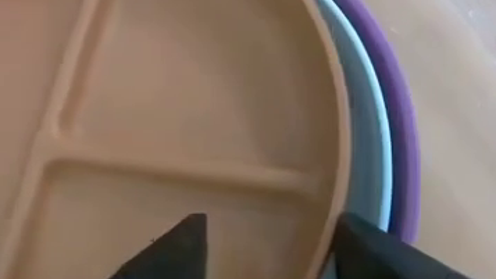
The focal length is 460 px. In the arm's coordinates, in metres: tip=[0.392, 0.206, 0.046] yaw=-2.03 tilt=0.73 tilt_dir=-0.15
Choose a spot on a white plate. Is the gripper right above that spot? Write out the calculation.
White plate: pixel (368, 158)
Where the gripper would land: (297, 243)
Offset right in the picture ≈ 0.021 m
Offset up in the picture ≈ 0.024 m
Picture right, in the arm's axes = (cos(yaw), sin(yaw)) = (cos(-2.03), sin(-2.03)) = (-0.443, -0.896)
Picture up, in the arm's axes = (-sin(yaw), cos(yaw)) = (0.896, -0.443)
Move = offset right · picture right + offset up · picture up = 0.021 · (-0.443, -0.896) + 0.024 · (0.896, -0.443) = (0.012, -0.029) m
New position = tip + move = (0.392, 0.206) + (0.012, -0.029) = (0.404, 0.177) m
Distance to move = √(0.012² + (-0.029)²) = 0.031 m
Lined up (within 0.02 m)? 0.031 ≥ 0.02, so no
